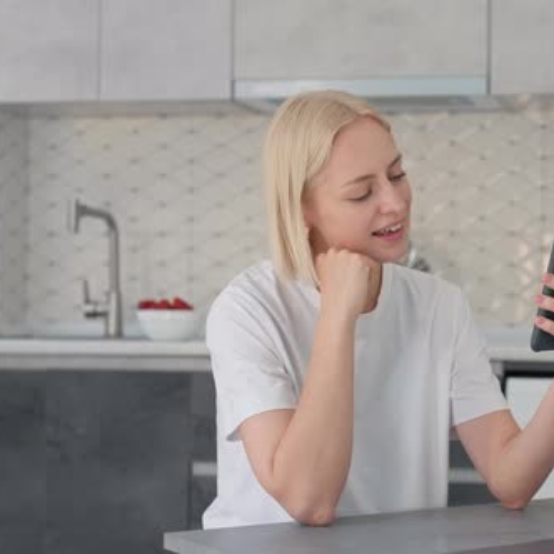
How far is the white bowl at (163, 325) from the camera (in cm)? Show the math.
Edges: (137, 323), (198, 323)
Actual size ≈ 17.0 cm
Apparent size = 198 − 137 = 61 px
Focal length ≈ 1220 px
Distance from the camera = focal length × actual size ÷ apparent size = 1220 × 17.0 ÷ 61 = 340.0 cm
